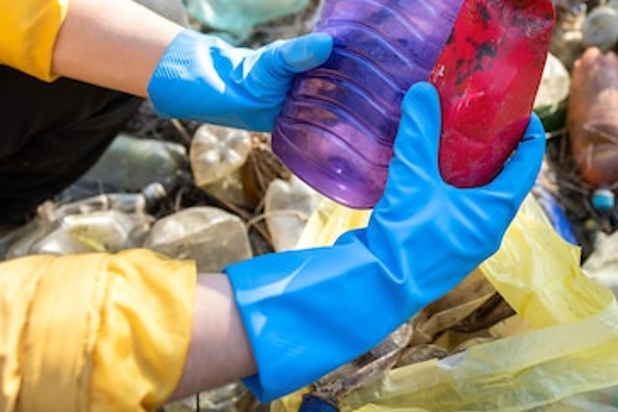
I want to know how far the red plastic bottle near (x=498, y=55) is from the camera. Roughly is fine. Tell me briefly.
Looks like 57 cm.
Figure out whether the purple plastic bottle near (x=391, y=16) or the blue rubber glove near (x=377, y=258) is nearer the camera. Tell me briefly.
That's the blue rubber glove.
